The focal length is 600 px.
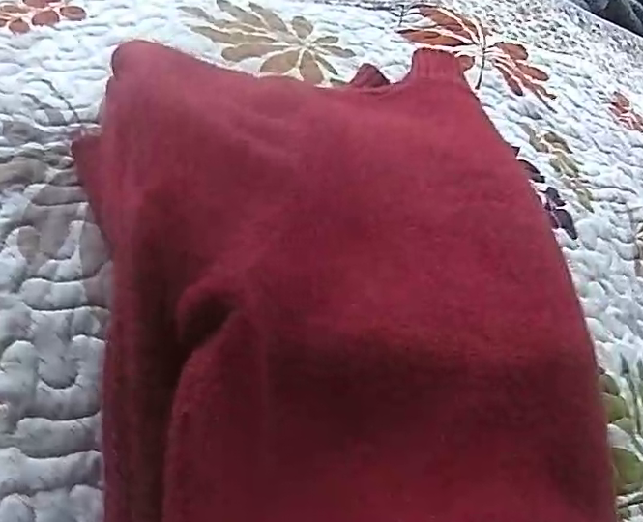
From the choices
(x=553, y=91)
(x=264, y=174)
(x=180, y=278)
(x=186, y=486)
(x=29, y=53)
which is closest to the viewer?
(x=186, y=486)

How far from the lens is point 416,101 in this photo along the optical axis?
0.30 meters

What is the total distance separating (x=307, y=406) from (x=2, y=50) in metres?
0.33

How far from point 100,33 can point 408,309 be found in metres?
0.32

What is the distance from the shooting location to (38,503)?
189 millimetres

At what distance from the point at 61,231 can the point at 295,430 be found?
15.9cm

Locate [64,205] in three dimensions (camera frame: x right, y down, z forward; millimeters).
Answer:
(-126, -32, 278)

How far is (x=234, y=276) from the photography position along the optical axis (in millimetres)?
194

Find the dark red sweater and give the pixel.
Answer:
(329, 320)

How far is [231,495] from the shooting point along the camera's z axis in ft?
0.55

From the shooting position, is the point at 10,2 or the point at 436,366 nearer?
the point at 436,366

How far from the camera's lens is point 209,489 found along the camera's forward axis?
16.5 centimetres

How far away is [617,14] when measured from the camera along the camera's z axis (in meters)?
0.80

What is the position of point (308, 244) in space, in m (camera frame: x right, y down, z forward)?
(-0.004, -0.006, 0.212)

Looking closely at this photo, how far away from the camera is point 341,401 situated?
0.19m

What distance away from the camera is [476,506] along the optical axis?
199 mm

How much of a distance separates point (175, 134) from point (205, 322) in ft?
0.28

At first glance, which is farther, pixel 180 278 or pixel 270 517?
pixel 180 278
